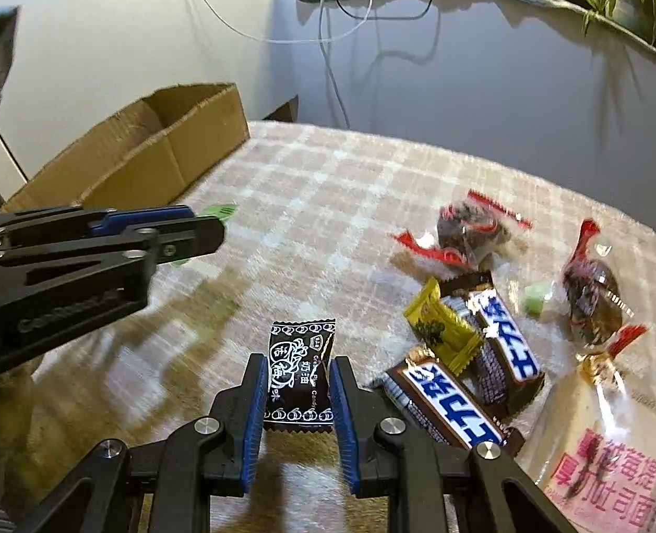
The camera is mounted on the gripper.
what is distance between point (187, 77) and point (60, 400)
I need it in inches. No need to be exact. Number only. 20
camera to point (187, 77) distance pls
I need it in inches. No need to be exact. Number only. 17
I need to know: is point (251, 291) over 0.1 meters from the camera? Yep
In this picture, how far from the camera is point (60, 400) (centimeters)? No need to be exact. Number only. 14
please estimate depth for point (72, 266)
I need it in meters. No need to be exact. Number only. 0.07
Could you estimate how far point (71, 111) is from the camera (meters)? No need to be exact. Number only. 0.28
